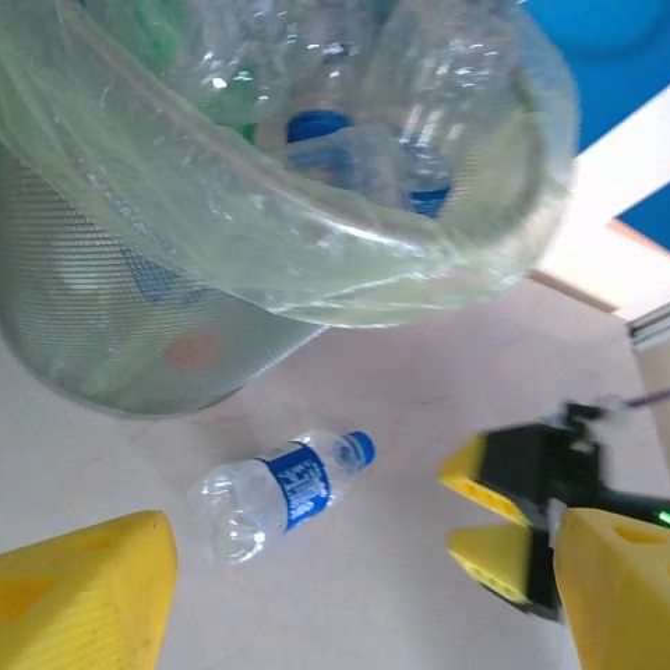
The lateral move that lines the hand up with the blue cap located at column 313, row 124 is 0.8 inches to the left.
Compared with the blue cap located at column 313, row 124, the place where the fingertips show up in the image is lower.
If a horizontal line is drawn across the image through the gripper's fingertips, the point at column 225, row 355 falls above it.
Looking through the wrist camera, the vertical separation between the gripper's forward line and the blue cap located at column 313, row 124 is 2.0 inches up.
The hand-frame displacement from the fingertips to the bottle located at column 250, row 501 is 2.7 inches to the left, 6.9 inches down and 7.8 inches forward.
